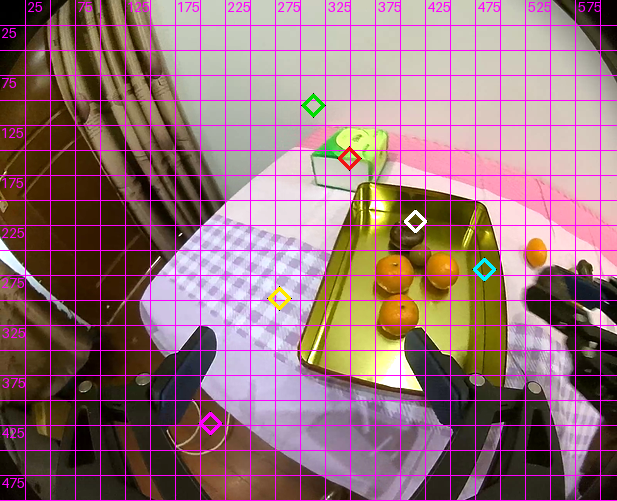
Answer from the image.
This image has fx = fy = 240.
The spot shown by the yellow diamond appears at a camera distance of 264 mm.
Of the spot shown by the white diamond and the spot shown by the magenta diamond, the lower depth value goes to the spot shown by the white diamond.
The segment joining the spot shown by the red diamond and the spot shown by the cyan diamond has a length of 239 mm.
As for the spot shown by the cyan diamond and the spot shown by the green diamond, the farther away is the spot shown by the green diamond.
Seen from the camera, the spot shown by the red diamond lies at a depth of 321 mm.
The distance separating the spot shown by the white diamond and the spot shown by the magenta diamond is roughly 816 mm.
